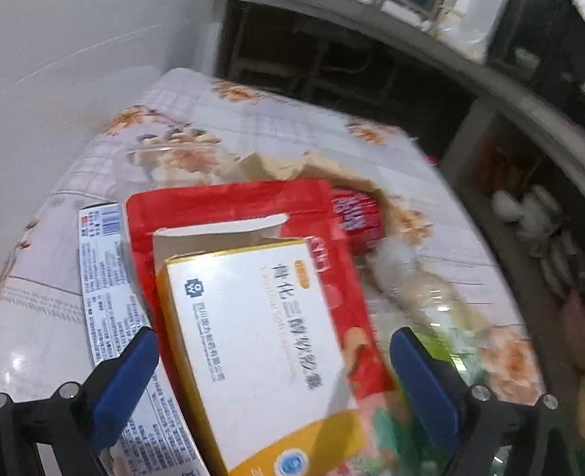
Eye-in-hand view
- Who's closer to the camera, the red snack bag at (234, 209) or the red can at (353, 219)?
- The red snack bag is the nearer one.
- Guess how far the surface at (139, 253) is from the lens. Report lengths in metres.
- Looks like 0.124 m.
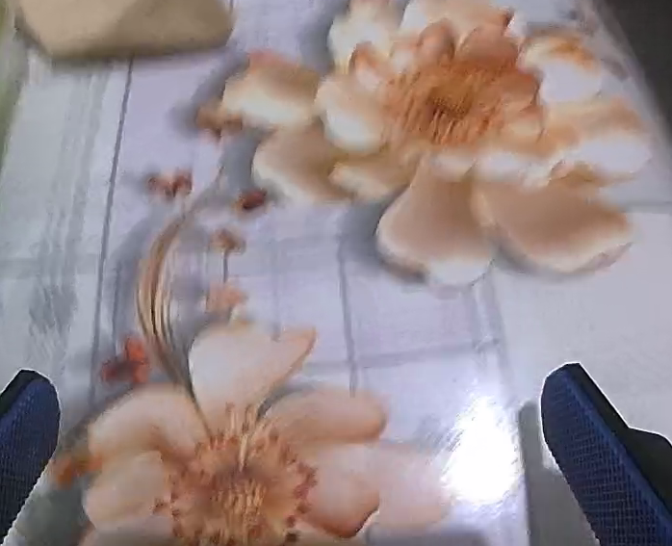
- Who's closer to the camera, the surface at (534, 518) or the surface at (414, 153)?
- The surface at (534, 518) is the nearer one.
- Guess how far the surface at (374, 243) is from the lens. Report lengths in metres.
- Looks like 0.133 m.
